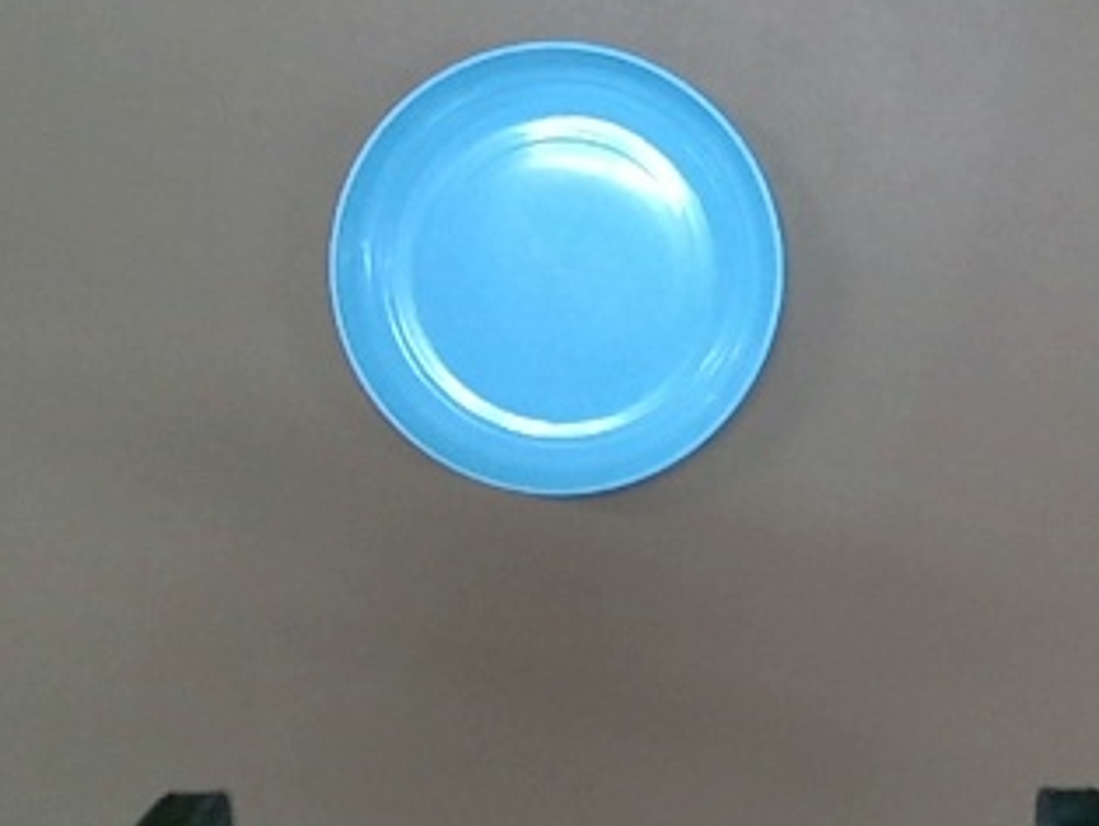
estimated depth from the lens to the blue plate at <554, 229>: 0.61 m
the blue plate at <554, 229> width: 0.20 m
